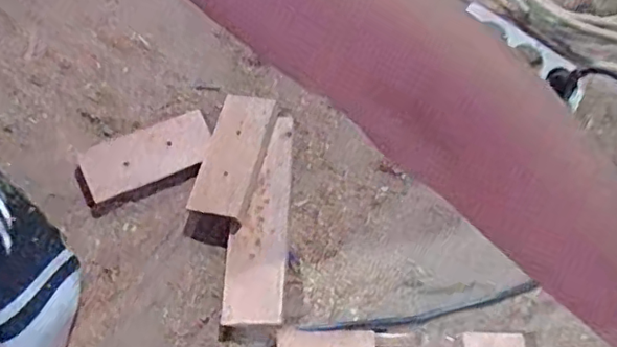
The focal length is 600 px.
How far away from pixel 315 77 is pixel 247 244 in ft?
1.092

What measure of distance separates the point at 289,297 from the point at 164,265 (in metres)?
0.117

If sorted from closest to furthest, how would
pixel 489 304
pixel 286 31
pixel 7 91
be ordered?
1. pixel 286 31
2. pixel 489 304
3. pixel 7 91

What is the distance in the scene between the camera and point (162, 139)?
58.2cm

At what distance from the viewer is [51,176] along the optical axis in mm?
575

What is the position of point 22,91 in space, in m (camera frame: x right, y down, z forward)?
(-0.291, -0.084, 0.612)

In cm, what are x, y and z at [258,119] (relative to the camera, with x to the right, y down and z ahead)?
(-4.8, -5.2, 58.2)

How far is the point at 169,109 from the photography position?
59.8 cm

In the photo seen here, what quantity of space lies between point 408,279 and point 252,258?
145 mm

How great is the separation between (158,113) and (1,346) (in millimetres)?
250

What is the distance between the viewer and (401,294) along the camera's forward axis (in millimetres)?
548

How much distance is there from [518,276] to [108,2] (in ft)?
1.689

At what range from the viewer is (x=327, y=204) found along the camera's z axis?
0.583 meters

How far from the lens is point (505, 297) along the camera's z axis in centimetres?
54.9

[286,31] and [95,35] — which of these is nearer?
[286,31]

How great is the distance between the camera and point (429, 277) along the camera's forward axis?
0.555m

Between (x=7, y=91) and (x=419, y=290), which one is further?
(x=7, y=91)

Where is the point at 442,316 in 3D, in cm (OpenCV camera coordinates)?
(12.1, 12.8, 54.0)

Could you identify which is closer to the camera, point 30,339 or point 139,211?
point 30,339

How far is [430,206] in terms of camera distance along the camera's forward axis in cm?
58.7

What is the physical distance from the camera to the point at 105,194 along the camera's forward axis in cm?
55.7

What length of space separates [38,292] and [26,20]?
30.4 centimetres

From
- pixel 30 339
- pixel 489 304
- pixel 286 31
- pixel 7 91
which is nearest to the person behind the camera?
pixel 286 31
